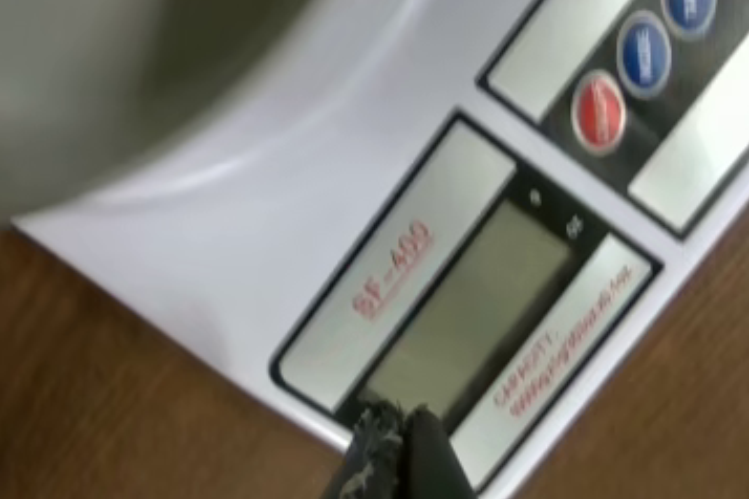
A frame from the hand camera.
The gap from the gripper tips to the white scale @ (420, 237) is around 5.2 cm.
